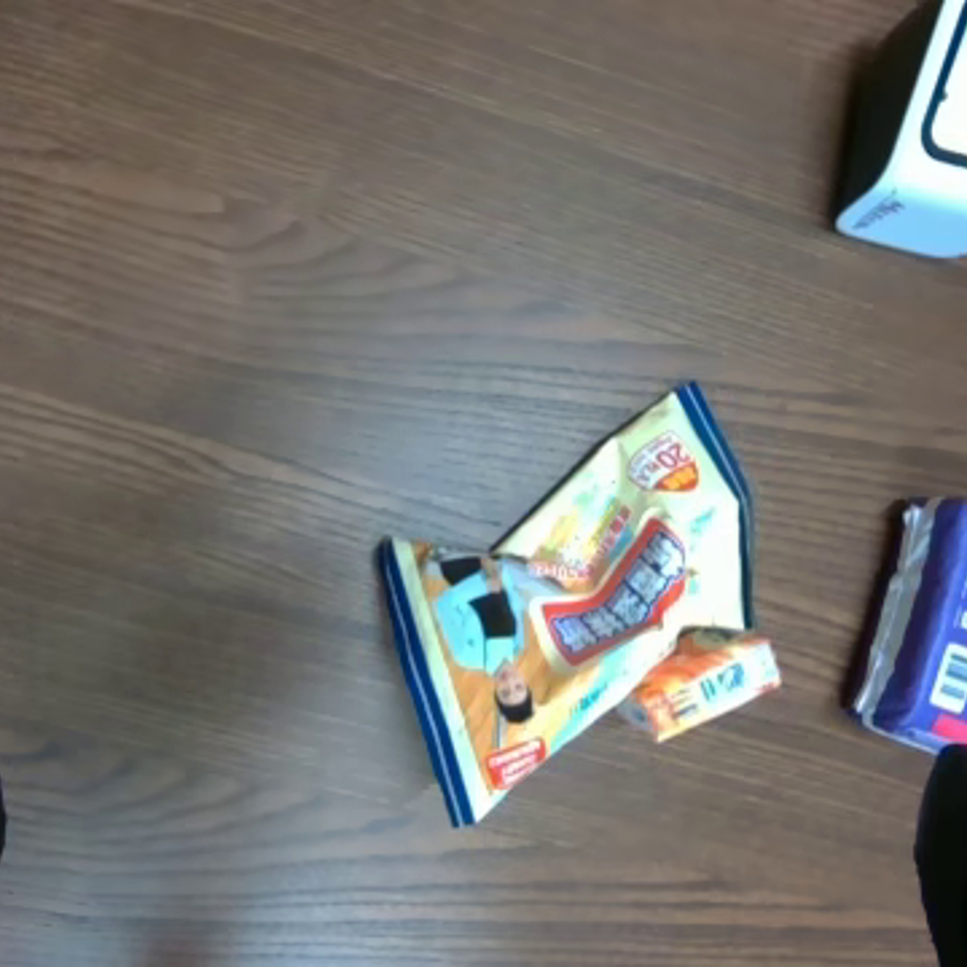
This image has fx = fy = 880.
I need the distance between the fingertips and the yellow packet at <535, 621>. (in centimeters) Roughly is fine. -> 33 cm
